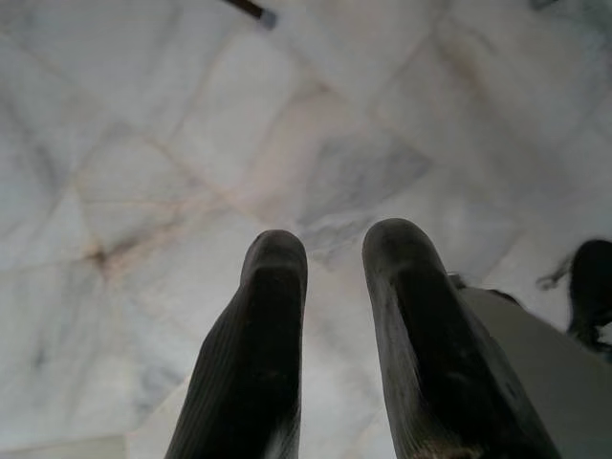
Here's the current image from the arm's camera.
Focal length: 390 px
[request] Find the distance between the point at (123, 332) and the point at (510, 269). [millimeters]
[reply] 664mm
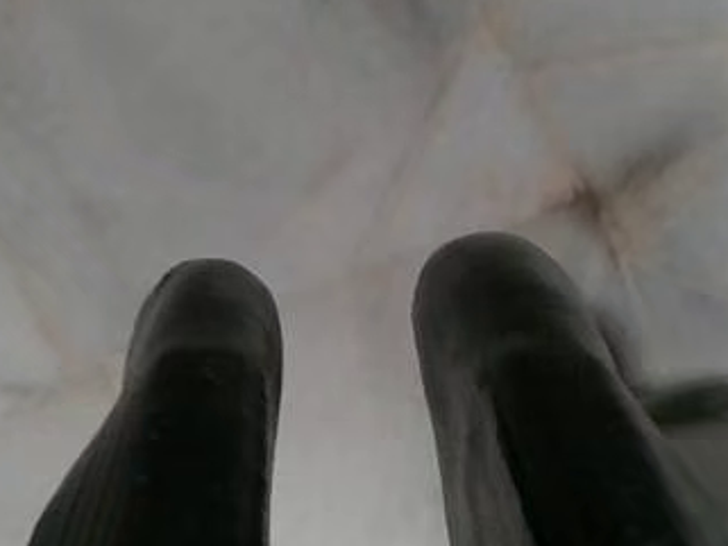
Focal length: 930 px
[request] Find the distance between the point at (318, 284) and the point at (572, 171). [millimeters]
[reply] 190mm
